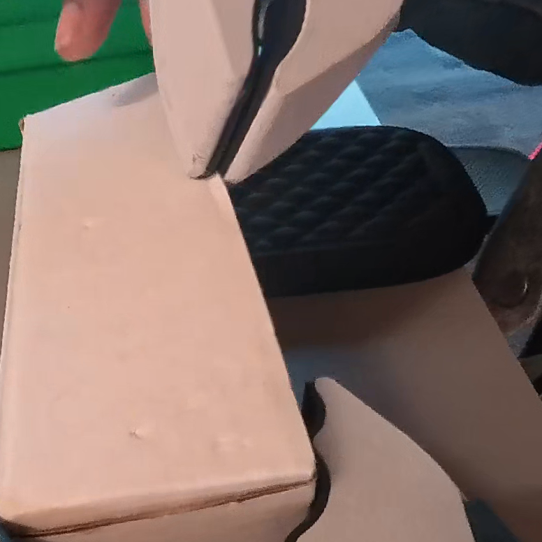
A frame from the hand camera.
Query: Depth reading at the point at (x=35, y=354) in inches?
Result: It's 3.8 inches away.
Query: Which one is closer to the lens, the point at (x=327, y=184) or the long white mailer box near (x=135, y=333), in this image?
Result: Going with the long white mailer box near (x=135, y=333).
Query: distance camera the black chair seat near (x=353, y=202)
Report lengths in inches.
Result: Looks like 12.2 inches.
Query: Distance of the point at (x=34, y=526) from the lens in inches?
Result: The camera is 2.9 inches from the point at (x=34, y=526).
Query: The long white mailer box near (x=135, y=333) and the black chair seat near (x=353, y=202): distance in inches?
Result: Best guess: 8.7 inches.
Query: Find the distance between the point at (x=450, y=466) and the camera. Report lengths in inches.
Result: 8.1 inches from the camera.
